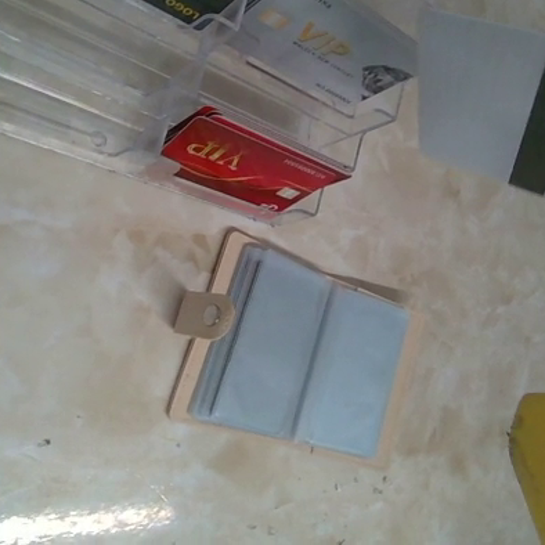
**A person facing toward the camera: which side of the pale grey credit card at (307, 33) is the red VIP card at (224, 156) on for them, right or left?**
right

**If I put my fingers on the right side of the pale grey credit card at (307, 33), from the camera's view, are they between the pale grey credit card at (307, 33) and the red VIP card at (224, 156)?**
no

